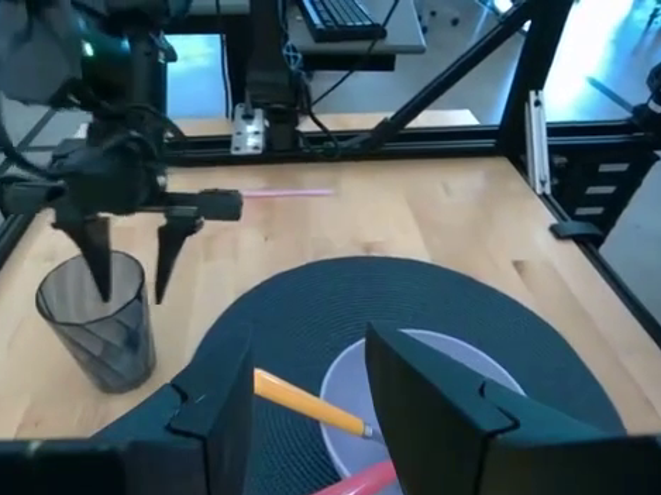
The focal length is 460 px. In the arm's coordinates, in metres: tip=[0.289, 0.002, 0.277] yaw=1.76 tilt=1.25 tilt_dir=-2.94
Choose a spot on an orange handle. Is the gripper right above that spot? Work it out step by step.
Orange handle: pixel (286, 395)
Going straight down, the gripper lands: below the picture
Offset right in the picture: about -0.003 m
Offset up in the picture: about 0.093 m
Picture right, in the arm's axes = (cos(yaw), sin(yaw)) = (cos(1.76), sin(1.76)) = (-0.188, 0.982)
Picture up, in the arm's axes = (-sin(yaw), cos(yaw)) = (-0.982, -0.188)
Move = offset right * picture right + offset up * picture up = -0.003 * (-0.188, 0.982) + 0.093 * (-0.982, -0.188) = (-0.091, -0.020) m
Target = tip + move = (0.289, 0.002) + (-0.091, -0.020) = (0.198, -0.018) m
Length of the move = sqrt((-0.091)^2 + (-0.020)^2) = 0.093 m
Lined up (within 0.02 m)? 0.093 >= 0.02, so no
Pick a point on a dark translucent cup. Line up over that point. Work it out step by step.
Dark translucent cup: pixel (102, 329)
Going straight down, the gripper lands: below the picture
Offset right in the picture: about -0.146 m
Offset up in the picture: about 0.175 m
Picture right, in the arm's axes = (cos(yaw), sin(yaw)) = (cos(1.76), sin(1.76)) = (-0.188, 0.982)
Picture up, in the arm's axes = (-sin(yaw), cos(yaw)) = (-0.982, -0.188)
Move = offset right * picture right + offset up * picture up = -0.146 * (-0.188, 0.982) + 0.175 * (-0.982, -0.188) = (-0.144, -0.176) m
Target = tip + move = (0.289, 0.002) + (-0.144, -0.176) = (0.145, -0.174) m
Length of the move = sqrt((-0.144)^2 + (-0.176)^2) = 0.227 m
Lined up before the move (within 0.02 m)? 0.227 >= 0.02, so no
